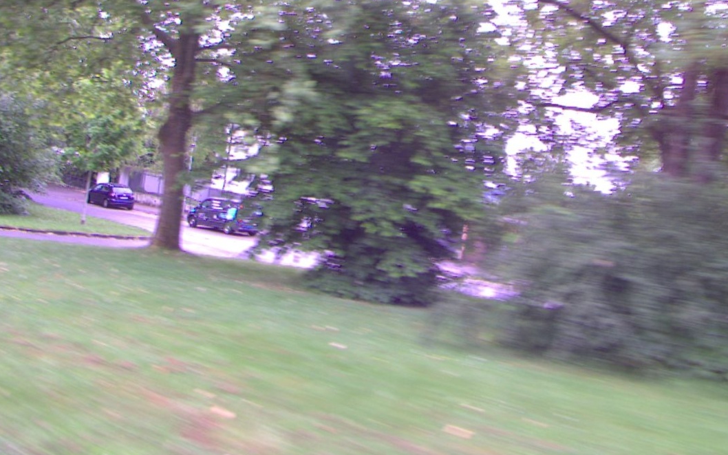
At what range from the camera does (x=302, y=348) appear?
282 inches

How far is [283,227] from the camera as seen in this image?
536 inches

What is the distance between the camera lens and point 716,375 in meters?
7.57

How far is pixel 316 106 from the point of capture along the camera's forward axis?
484 inches

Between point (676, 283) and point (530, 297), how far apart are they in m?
2.15

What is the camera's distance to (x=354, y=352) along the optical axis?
7.26 m

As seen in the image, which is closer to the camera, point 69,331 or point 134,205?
point 69,331

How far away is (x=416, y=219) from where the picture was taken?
12.8m

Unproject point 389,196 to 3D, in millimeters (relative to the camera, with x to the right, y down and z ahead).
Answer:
(518, -577, 13212)

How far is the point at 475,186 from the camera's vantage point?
1308cm

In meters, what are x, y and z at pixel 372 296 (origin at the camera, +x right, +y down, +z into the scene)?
(0.19, 1.26, 12.95)

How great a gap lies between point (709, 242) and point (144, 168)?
52742mm

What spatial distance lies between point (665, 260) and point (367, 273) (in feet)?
21.1

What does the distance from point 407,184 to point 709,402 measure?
7.37 meters

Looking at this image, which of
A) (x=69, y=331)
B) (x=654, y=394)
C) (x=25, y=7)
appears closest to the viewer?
(x=654, y=394)

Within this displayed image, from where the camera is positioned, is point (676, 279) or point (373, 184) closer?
point (676, 279)

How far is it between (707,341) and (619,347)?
1.07 m

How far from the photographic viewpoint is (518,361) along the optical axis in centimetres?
762

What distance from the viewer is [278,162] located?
12.4m

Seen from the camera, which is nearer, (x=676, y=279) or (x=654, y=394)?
(x=654, y=394)

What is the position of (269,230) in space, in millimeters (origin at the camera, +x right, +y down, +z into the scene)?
(-1809, 59, 13912)

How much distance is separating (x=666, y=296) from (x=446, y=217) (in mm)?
6618

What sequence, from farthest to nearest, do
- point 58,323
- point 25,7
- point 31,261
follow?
point 25,7, point 31,261, point 58,323
